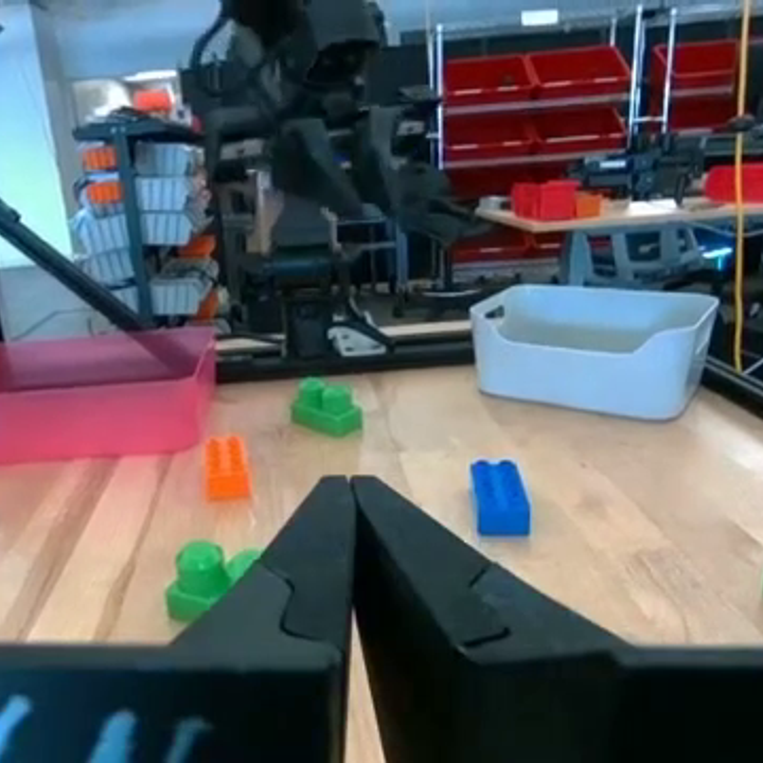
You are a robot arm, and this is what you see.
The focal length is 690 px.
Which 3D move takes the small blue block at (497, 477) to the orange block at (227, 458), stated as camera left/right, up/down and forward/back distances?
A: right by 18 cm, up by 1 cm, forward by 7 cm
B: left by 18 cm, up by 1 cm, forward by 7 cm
B
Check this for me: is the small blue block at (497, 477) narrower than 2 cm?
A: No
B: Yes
A
